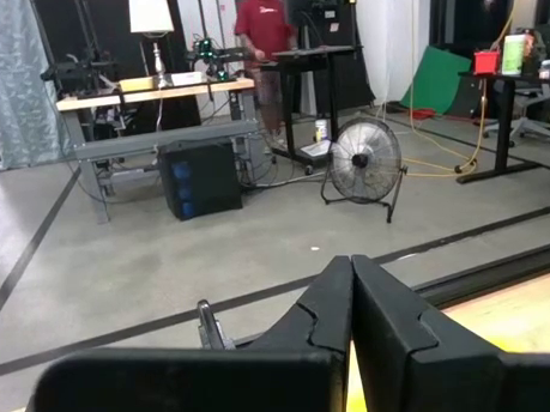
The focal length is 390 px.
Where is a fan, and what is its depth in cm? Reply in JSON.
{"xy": [368, 171], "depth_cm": 232.1}
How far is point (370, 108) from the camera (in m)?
4.912
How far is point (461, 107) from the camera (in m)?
4.112
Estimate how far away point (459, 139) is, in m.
3.695
